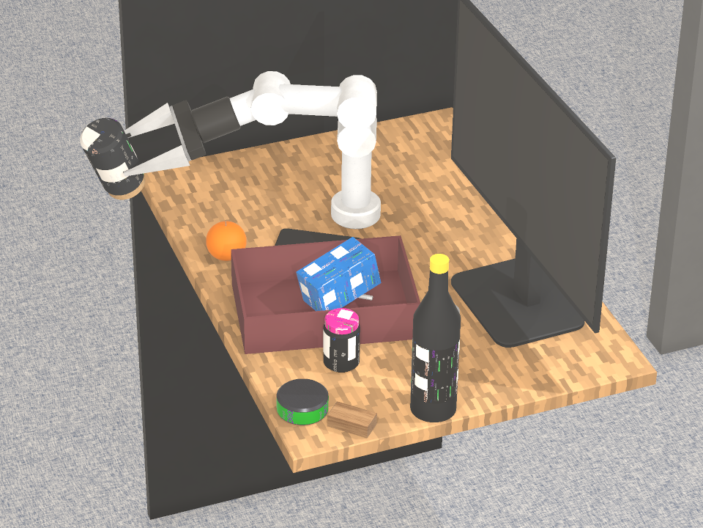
how far between the can @ (302, 402) and the point at (550, 287)
Answer in centimetres. Round it. Answer in JSON.
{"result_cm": 55}
Checking: how far is the box @ (339, 276) from my camera right now (centimetres)? Round it. Answer in JSON.
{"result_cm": 385}
Depth to the jar @ (341, 340), please. Answer in centimetres. Round it. Answer in JSON.
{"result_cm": 373}
Checking: how far is the can @ (302, 402) from my camera right now (centimetres)? Round it. Answer in JSON.
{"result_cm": 366}
Which sits in front relative to the camera, the bottle @ (436, 348) or the point at (645, 496)? Answer in JSON.
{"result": "bottle @ (436, 348)"}
The point at (53, 94) — depth (centimetres)? Round it. Answer in JSON.
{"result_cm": 614}
Could you estimate how far the point at (496, 212) is from the camera (centimetres)? Round it. Answer in JSON.
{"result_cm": 392}
Find the distance between the point at (356, 22) and the camera. Answer in centimetres. Round it. Answer in JSON.
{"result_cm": 425}
